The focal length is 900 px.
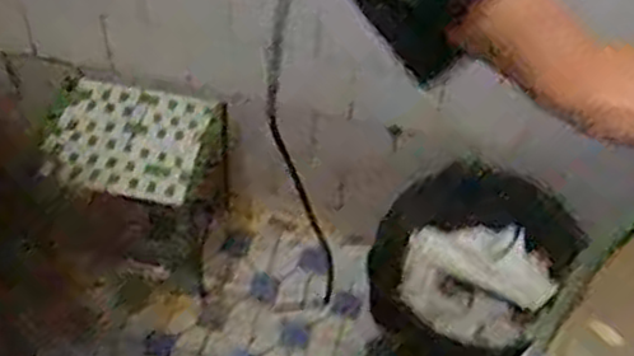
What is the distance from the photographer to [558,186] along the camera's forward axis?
1060 mm

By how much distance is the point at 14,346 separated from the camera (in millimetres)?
1188

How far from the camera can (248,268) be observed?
4.229ft

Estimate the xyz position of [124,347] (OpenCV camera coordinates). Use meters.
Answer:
(-0.266, 0.234, 1.235)

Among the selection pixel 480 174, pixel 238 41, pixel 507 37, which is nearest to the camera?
pixel 507 37

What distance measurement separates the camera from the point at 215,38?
1.042 meters

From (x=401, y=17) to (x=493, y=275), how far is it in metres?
0.675

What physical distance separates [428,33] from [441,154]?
0.678 metres

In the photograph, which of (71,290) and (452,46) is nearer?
(452,46)

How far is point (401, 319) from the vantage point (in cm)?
120.9

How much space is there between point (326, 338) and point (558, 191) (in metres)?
0.381

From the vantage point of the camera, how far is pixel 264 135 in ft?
4.367

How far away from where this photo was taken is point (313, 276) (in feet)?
4.231

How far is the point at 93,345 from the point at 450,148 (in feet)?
1.803

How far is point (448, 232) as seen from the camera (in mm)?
1177

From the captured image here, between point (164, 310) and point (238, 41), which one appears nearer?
point (238, 41)

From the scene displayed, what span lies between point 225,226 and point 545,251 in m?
0.451

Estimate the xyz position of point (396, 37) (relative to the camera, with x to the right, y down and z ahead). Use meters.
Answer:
(0.045, -0.079, 0.507)

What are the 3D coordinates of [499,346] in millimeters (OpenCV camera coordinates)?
(217, 200, 1077)

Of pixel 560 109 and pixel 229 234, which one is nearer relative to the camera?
pixel 560 109

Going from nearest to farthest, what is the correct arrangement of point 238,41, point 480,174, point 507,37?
1. point 507,37
2. point 238,41
3. point 480,174

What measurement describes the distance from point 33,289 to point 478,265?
1.974 ft

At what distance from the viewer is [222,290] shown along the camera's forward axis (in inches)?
50.35
